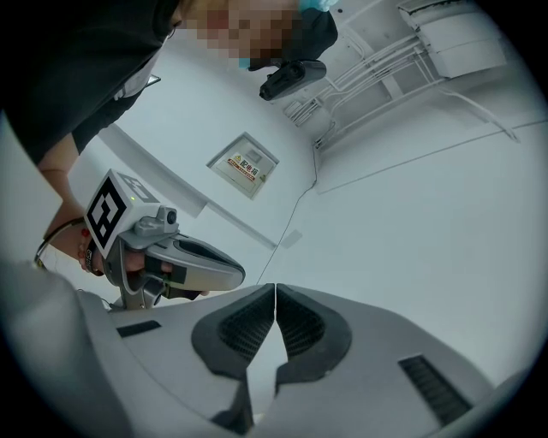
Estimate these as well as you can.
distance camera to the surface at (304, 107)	133.8 cm.
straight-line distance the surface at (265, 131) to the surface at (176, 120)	88.0 cm.
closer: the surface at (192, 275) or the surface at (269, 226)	The surface at (192, 275).
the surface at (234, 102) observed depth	111.3 cm.
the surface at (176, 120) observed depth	78.6 cm.
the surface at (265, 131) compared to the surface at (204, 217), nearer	The surface at (204, 217).
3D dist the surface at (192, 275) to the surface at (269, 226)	98.1 cm.
